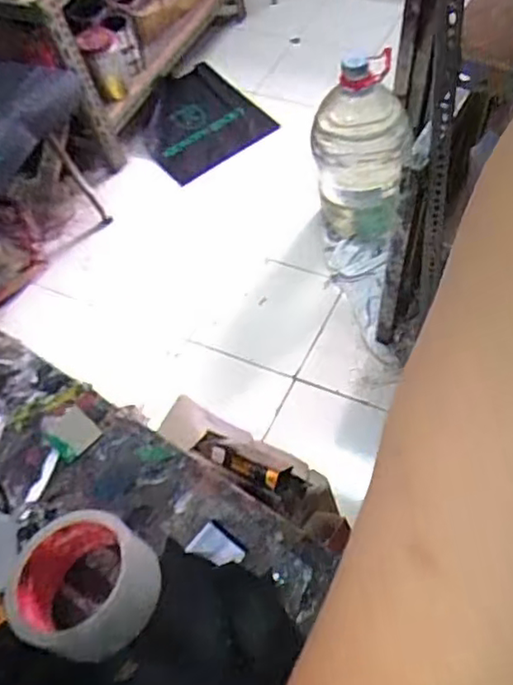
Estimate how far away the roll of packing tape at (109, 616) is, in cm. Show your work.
Opposite edges: (6, 588), (161, 588)
Actual size ≈ 11.1 cm
Size in pixels = 161 − 6 = 155 px
Focal length ≈ 640 px
Distance from the camera = focal length × actual size / size in pixels = 640 × 11.1 / 155 = 45.8 cm
